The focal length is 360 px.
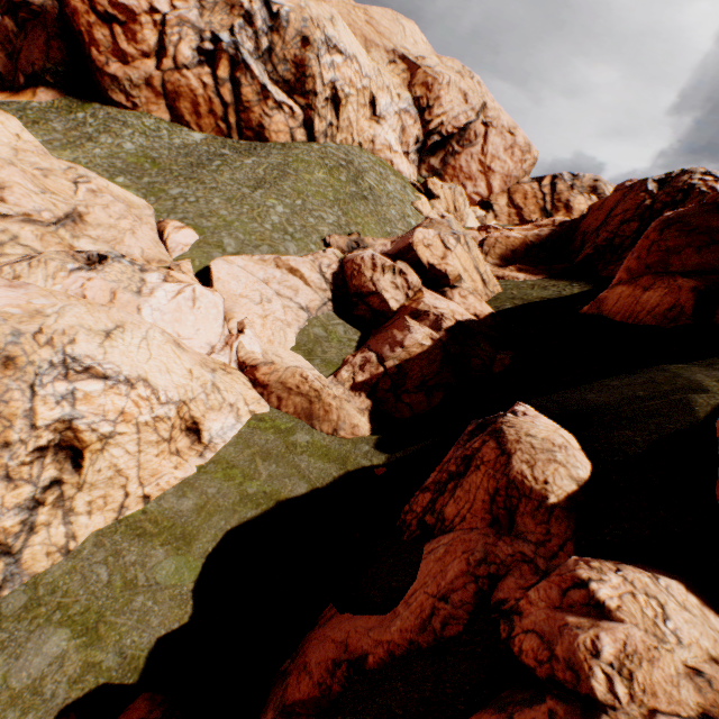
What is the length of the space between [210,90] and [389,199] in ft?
73.8

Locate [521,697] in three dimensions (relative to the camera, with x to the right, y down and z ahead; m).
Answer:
(2.19, 4.56, 4.85)

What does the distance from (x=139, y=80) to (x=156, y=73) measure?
1.90m

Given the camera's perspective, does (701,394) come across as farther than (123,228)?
No

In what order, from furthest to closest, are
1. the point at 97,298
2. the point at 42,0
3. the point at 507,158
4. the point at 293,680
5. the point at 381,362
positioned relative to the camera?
the point at 507,158
the point at 42,0
the point at 381,362
the point at 97,298
the point at 293,680

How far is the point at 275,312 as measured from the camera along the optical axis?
23703 millimetres

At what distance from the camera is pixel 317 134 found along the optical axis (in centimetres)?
4453

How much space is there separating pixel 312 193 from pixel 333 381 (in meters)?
24.5

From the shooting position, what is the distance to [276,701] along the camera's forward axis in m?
8.68

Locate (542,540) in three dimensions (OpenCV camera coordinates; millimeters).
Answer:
(3612, 3590, 7113)

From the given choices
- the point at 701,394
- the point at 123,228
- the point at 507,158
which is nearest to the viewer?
the point at 701,394

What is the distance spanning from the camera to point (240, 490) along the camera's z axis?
47.8 ft

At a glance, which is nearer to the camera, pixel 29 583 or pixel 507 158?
pixel 29 583

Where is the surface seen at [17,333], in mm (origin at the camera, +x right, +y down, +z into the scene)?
(-10014, -773, 10523)

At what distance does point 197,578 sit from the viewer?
11.8 m

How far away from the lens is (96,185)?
24344mm

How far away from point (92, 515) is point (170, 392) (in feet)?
15.3

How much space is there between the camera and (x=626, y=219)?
34438 mm

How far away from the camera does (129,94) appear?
124 ft

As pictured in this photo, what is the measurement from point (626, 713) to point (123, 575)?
13.4 meters

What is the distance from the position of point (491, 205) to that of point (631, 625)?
70.9 meters

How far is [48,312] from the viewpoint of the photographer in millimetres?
11836

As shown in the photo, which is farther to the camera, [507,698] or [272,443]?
[272,443]
